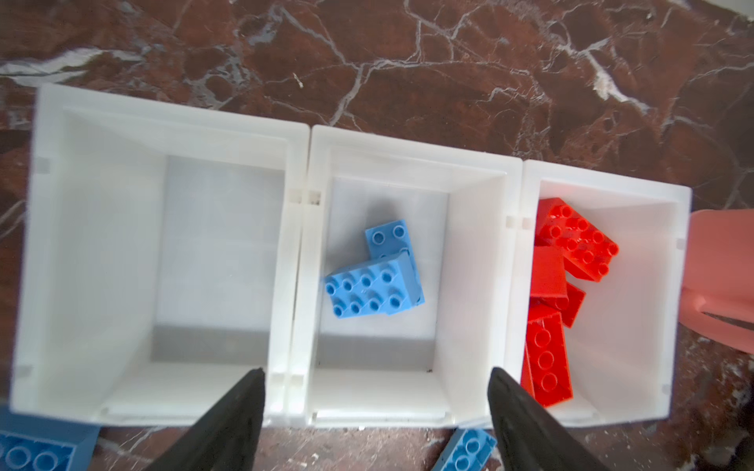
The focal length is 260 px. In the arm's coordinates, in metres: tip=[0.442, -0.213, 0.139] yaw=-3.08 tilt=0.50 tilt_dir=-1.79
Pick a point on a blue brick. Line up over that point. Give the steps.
Blue brick: at (375, 287)
Spot straight below the gripper: (352, 314)
Error right in the picture ≈ 0.015 m
Error up in the picture ≈ 0.019 m
Picture right, in the arm's axes = (cos(yaw), sin(yaw)) = (cos(-3.08), sin(-3.08)) = (-0.998, -0.062)
Picture up, in the arm's axes = (-sin(yaw), cos(yaw)) = (0.062, -0.998)
Move = error right × picture right + error up × picture up = 0.015 × (-0.998, -0.062) + 0.019 × (0.062, -0.998) = (-0.014, -0.020) m
Goal = tip + move = (0.442, -0.213) + (-0.014, -0.020) = (0.428, -0.233) m
Distance to move = √((-0.014)² + (-0.020)²) = 0.024 m
Lined up before moving (within 0.02 m)? 0.024 ≥ 0.02, so no
